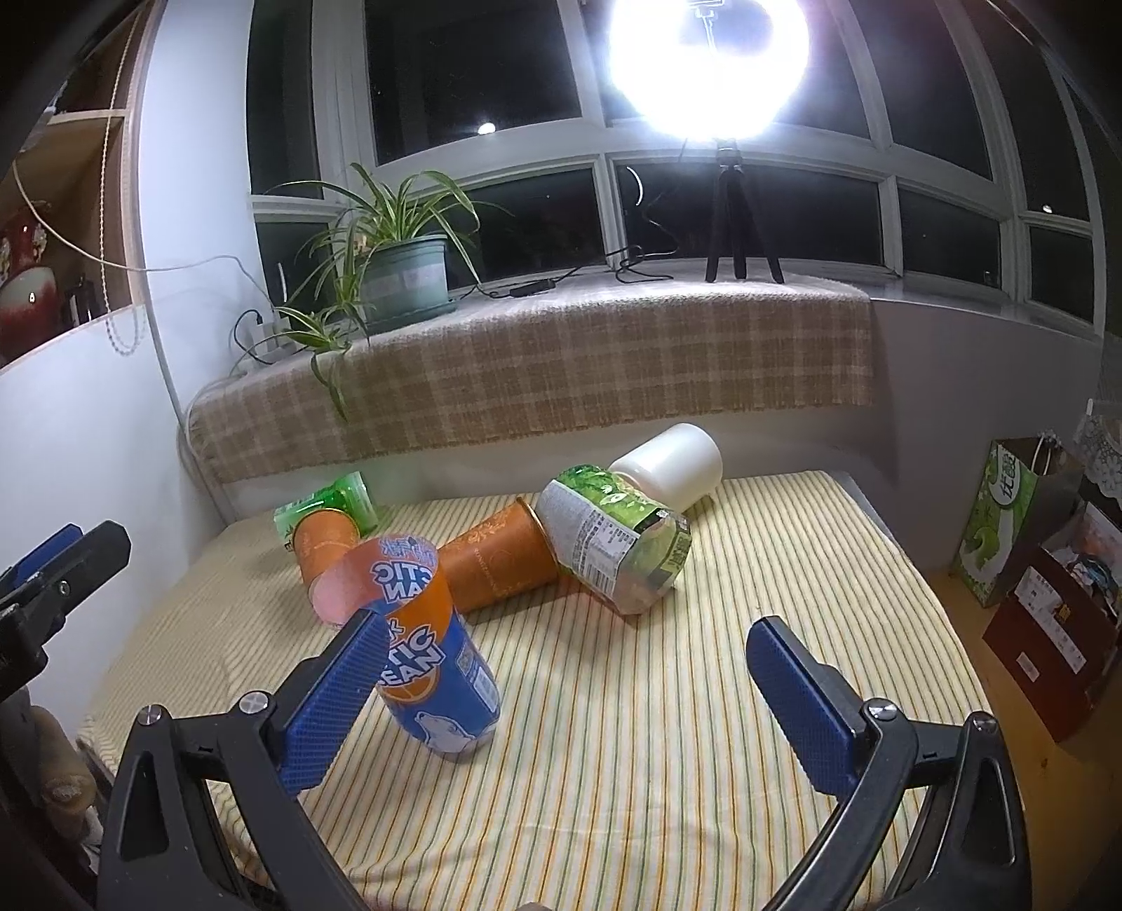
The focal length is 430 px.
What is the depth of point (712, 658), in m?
0.256
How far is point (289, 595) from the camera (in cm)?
35.3
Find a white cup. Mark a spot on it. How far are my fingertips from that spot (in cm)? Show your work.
Where the fingertips would meet: pixel (567, 602), depth ≈ 12.9 cm
White cup: pixel (669, 465), depth ≈ 36.8 cm
Ahead = object depth − fingertip depth = 36.8 − 12.9 = 23.9 cm
Right of the fingertips ≈ 9.0 cm
Down from the fingertips ≈ -5.2 cm
Total distance = √(ahead² + right² + down²) = √(23.9² + 9.0² + (-5.2)²) = 26.1 cm
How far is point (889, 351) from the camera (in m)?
0.378
